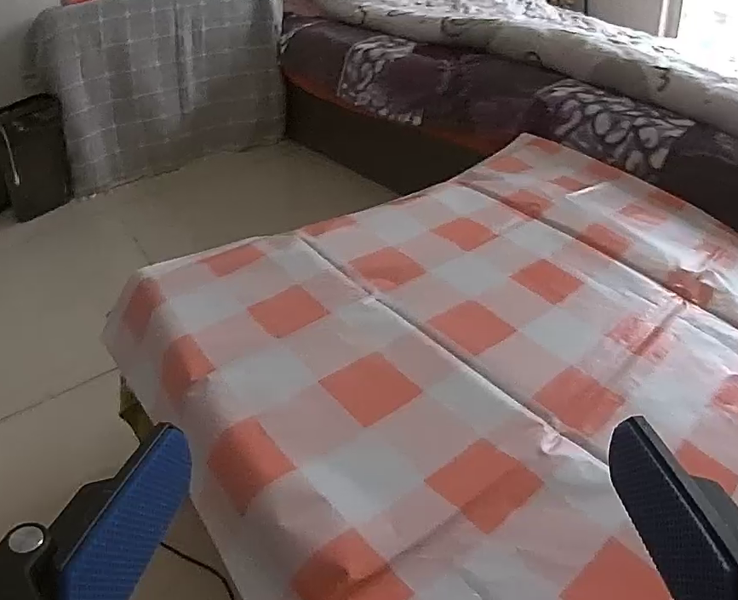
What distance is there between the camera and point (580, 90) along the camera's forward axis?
2.663ft

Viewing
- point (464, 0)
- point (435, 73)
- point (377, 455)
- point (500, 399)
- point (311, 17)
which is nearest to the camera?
point (377, 455)

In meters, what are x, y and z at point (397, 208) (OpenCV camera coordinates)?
(0.032, -0.105, 0.598)

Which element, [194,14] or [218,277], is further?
[194,14]

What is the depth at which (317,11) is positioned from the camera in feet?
4.676

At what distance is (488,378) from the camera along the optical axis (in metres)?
0.385

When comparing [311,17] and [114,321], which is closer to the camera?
[114,321]

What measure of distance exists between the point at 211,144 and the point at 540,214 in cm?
109.3

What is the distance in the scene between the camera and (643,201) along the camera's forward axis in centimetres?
64.1

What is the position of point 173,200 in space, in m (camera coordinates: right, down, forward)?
(-0.487, -0.242, 1.221)

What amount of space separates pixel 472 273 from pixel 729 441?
0.928 feet

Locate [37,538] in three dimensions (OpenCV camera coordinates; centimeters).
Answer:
(-5.4, 3.9, 6.6)

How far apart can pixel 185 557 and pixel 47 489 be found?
22.4cm

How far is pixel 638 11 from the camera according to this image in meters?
2.251

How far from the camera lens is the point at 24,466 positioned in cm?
58.7

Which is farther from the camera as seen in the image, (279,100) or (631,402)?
(279,100)

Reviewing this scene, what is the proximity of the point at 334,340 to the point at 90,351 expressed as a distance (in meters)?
0.567

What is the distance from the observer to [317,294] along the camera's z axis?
468 millimetres

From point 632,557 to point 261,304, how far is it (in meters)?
0.352

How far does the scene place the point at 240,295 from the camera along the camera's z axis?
466 millimetres

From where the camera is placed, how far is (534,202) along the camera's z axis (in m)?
0.614

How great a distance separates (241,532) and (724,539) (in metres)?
0.299

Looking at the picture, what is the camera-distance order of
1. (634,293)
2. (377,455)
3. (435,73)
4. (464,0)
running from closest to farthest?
1. (377,455)
2. (634,293)
3. (435,73)
4. (464,0)
